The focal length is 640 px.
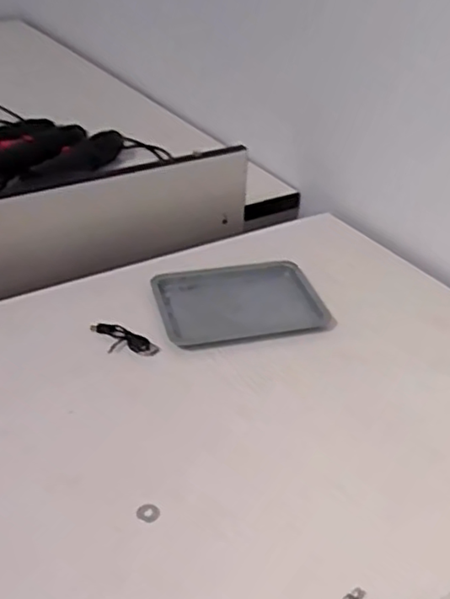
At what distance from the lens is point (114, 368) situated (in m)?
0.599

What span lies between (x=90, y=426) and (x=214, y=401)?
0.107 metres

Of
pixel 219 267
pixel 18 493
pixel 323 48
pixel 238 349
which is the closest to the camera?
pixel 18 493

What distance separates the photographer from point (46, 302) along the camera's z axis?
676 mm

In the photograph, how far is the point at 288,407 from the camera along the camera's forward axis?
56.4 centimetres

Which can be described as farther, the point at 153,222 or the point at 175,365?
the point at 153,222

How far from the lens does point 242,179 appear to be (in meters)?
0.844

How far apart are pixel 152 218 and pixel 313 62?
0.547 meters

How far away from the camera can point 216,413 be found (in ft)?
1.836

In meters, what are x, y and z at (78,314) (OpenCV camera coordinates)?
(-0.142, 0.016, 0.646)

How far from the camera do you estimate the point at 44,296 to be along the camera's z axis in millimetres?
688

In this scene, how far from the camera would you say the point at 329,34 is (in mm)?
1086

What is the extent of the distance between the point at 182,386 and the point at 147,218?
27.8 cm

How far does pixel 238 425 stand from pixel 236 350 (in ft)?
0.296

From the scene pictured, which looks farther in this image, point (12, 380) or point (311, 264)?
point (311, 264)

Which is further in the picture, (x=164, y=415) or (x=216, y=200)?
(x=216, y=200)

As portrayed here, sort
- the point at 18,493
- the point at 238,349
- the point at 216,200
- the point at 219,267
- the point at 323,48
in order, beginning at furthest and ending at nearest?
the point at 323,48 > the point at 216,200 > the point at 219,267 > the point at 238,349 > the point at 18,493

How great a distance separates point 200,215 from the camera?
2.719ft

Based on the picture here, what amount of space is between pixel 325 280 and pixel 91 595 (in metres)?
0.411

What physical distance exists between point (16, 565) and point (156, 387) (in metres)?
0.192

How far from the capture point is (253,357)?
0.611 metres

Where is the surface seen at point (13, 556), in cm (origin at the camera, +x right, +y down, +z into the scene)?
(-14.3, 17.5, 43.9)

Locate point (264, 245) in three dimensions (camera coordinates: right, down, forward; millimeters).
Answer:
(47, -63, 766)
